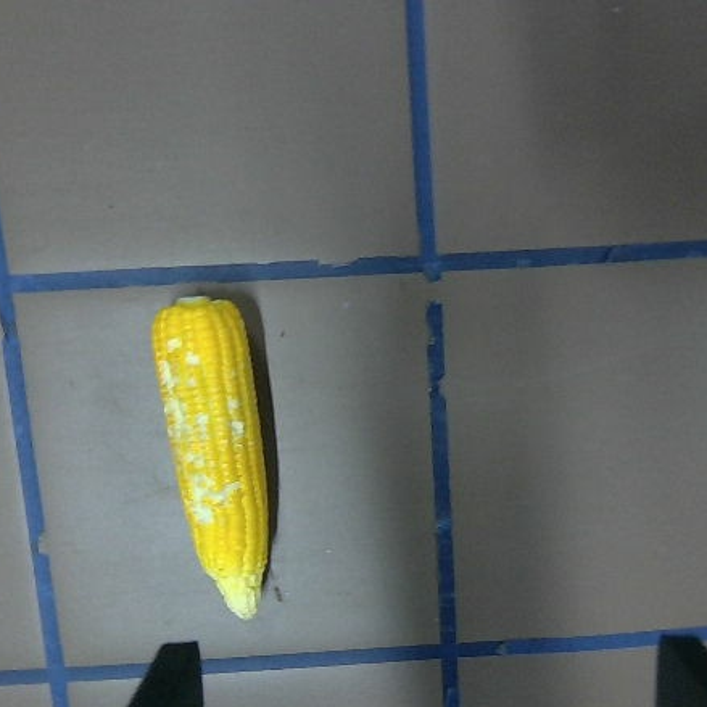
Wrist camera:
How far apart sideways are the gripper tips and the corn at column 202, row 353, and in what direction? Reply in plain English.
Answer: The left/right gap between the gripper fingers and the corn at column 202, row 353 measures 9.5 cm left.
In gripper-forward terms, how far away is the corn at column 202, row 353 from the tips? Reply in plain English.
Answer: The axial distance from the jaws to the corn at column 202, row 353 is 22.4 cm.
To point directly at the corn at column 202, row 353, which way does the arm need to shift in the wrist camera view, upward or downward? Reply in plain English.
Answer: For pointing at the corn at column 202, row 353, the required shift in the wrist image is up.
